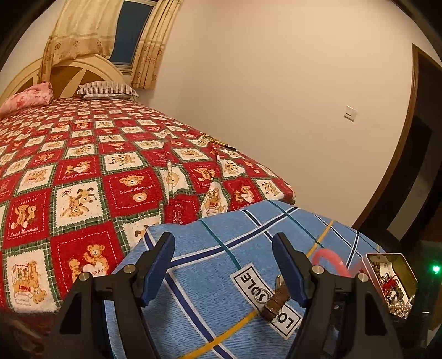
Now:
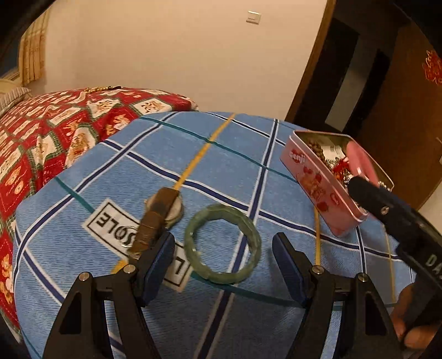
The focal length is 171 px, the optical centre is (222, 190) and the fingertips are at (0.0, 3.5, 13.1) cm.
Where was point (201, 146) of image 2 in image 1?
[312, 244]
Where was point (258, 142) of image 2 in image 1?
[344, 251]
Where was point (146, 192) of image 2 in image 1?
[276, 269]
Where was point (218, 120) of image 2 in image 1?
[322, 225]
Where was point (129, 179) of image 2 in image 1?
[265, 253]
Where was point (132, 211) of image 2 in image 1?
[266, 278]
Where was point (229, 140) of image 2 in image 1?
[329, 245]
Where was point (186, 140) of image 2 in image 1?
[303, 236]
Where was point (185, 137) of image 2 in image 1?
[302, 234]
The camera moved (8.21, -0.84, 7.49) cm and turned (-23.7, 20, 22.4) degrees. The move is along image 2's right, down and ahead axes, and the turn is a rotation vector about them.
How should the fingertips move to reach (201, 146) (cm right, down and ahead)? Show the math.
Same point in image 1: (312, 244)
Lens distortion: too large to triangulate
Estimated depth ~ 20.5 cm
Right of the camera ~ -2.7 cm
Down from the camera ~ -5.5 cm
Offset = (right, down, depth) - fingertips = (-2.7, -5.5, 20.5) - (0.0, 3.5, 13.1) = (-2.7, -9.0, 7.4) cm
Between the fingers? no
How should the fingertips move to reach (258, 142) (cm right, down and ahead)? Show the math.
Same point in image 1: (344, 251)
Lens distortion: too large to triangulate
Estimated depth ~ 24.3 cm
Right of the camera ~ 5.2 cm
Down from the camera ~ -7.1 cm
Offset = (right, down, depth) - fingertips = (5.2, -7.1, 24.3) - (0.0, 3.5, 13.1) = (5.2, -10.6, 11.2) cm
Between the fingers? no
